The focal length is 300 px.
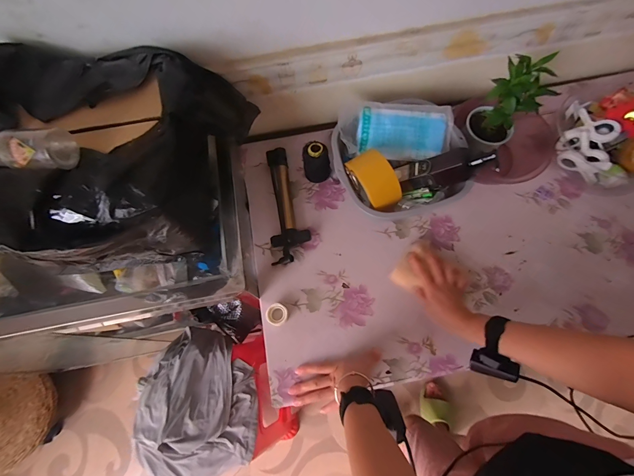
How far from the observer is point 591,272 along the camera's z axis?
62.1 cm

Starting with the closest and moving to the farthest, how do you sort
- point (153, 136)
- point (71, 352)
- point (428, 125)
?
point (153, 136)
point (428, 125)
point (71, 352)

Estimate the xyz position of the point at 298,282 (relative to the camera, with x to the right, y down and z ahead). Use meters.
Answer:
(-0.040, 0.094, 0.640)

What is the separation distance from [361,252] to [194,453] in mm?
656

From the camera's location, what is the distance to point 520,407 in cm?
109.1

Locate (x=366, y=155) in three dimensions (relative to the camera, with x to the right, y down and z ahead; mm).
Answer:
(95, -158, 583)

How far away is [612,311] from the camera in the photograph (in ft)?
1.942

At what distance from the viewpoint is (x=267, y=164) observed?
73.3cm

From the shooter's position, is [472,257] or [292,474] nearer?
[472,257]

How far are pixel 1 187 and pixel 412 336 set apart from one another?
0.682 metres

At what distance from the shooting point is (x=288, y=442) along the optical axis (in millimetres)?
1179

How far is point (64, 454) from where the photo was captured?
117.4cm

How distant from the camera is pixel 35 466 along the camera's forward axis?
116.3 cm

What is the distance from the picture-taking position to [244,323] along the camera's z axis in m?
0.966

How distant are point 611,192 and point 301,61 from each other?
0.728 m

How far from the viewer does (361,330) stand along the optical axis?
0.604m

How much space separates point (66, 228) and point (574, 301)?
890 mm

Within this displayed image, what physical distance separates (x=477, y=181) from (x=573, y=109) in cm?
30.6

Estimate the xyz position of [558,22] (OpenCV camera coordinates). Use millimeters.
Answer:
(484, -433, 610)

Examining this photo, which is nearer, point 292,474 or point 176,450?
point 176,450

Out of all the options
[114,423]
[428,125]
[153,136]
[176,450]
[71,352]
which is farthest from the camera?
[114,423]

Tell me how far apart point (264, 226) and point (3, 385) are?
1.263 m

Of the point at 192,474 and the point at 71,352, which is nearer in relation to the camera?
the point at 192,474
